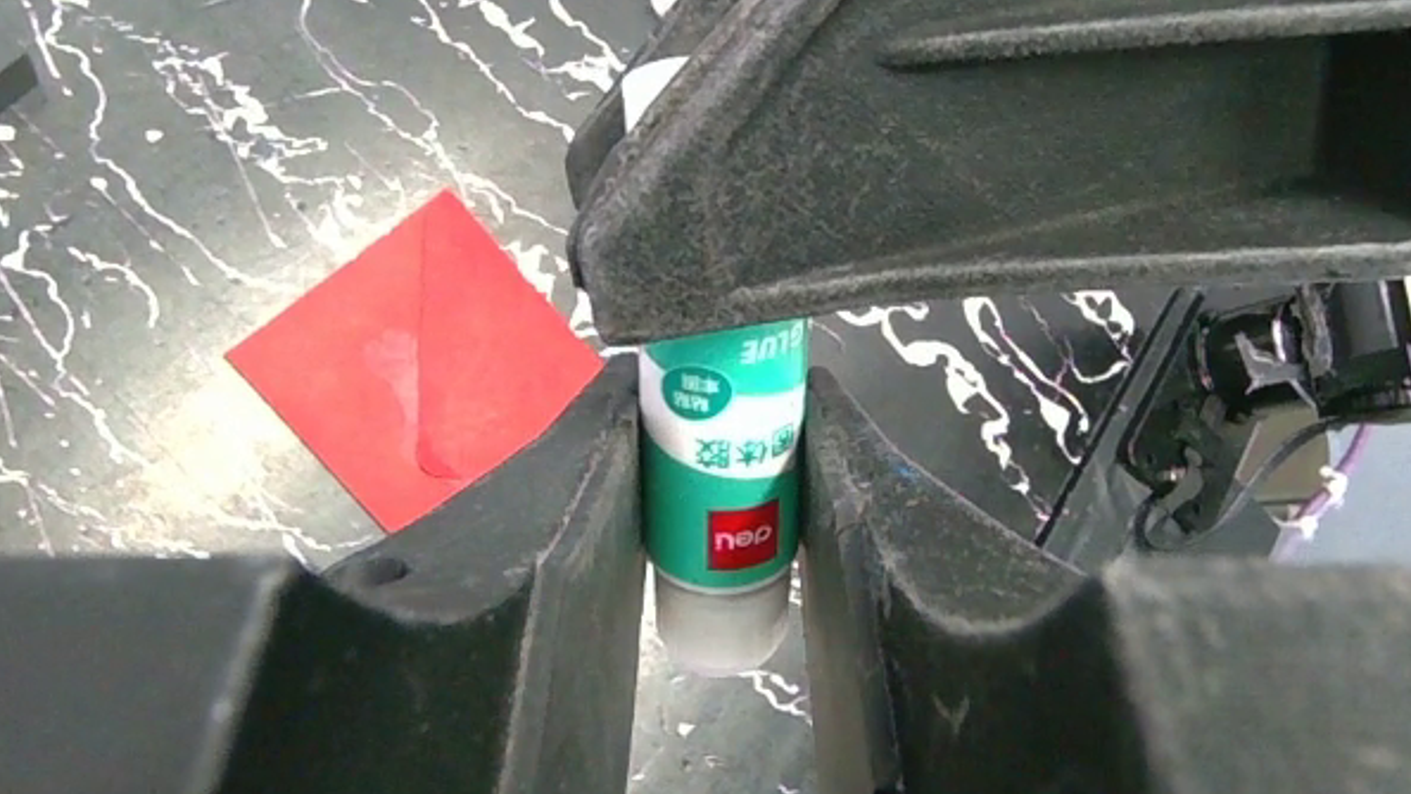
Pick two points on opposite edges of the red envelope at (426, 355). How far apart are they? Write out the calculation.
True size: about 10.6 cm
Endpoints: (317, 452), (518, 275)
Apparent size = sqrt((518 - 317)^2 + (452 - 275)^2) = 268 px
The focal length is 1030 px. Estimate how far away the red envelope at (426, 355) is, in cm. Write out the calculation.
Depth = focal length * true size / apparent size = 1030 * 10.6 / 268 = 40.7 cm
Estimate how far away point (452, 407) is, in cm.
41.2
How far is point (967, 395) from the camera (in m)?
0.525
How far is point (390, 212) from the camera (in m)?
0.426
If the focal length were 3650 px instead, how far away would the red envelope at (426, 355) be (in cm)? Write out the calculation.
Depth = focal length * true size / apparent size = 3650 * 10.6 / 268 = 144.4 cm
